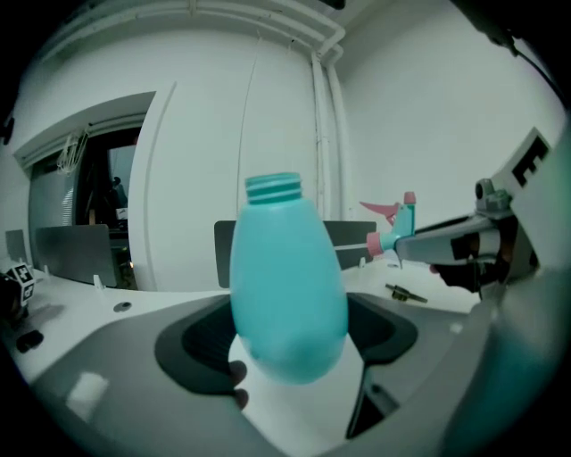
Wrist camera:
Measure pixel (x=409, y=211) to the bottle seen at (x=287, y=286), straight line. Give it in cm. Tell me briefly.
Just about 16.1 centimetres.
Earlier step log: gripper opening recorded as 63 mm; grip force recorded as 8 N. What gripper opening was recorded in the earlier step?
The recorded gripper opening was 63 mm.
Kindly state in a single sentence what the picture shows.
The picture shows a turquoise bottle held in a gripper, with a pink and turquoise spray nozzle held by another gripper in a white-walled room.
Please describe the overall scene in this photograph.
A gripper holds a turquoise bottle with a threaded, uncapped neck above a white work surface. To the right, a second gripper holds a spray nozzle with pink and turquoise parts. The background contains white walls, pipes, dark grey panels and a window on the left.
